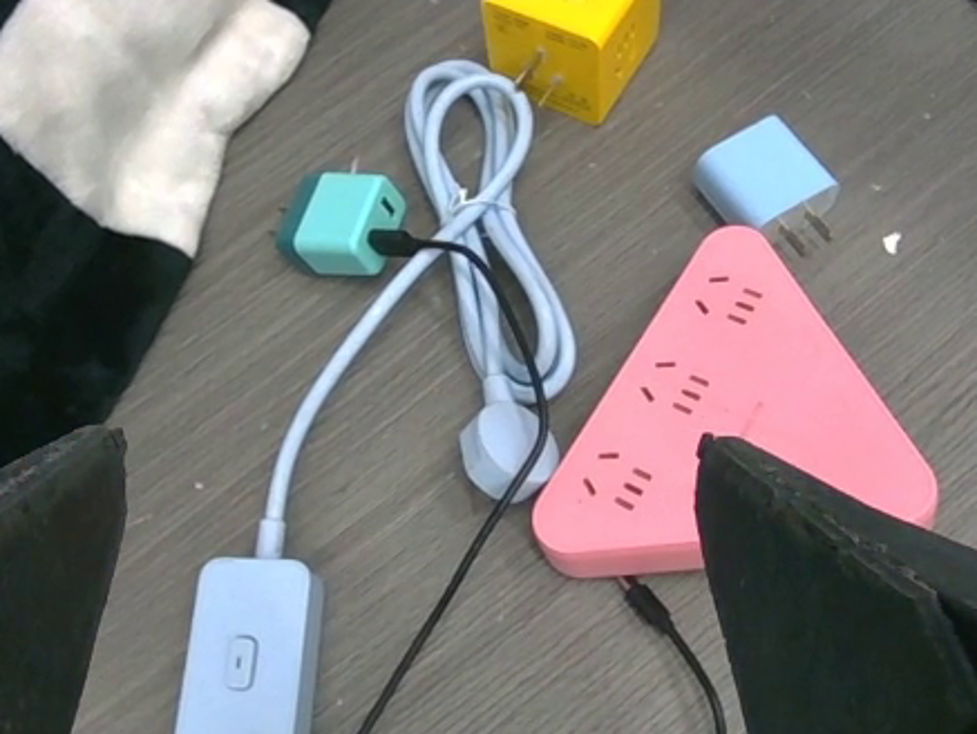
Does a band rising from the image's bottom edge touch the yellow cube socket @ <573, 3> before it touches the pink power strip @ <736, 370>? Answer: no
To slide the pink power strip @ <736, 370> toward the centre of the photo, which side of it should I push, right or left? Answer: right
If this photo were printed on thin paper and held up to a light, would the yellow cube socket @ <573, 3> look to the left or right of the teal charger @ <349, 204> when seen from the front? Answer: right
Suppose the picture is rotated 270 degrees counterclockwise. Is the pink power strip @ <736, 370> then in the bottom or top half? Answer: bottom
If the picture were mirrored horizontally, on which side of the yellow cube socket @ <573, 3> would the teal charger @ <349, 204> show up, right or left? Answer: right
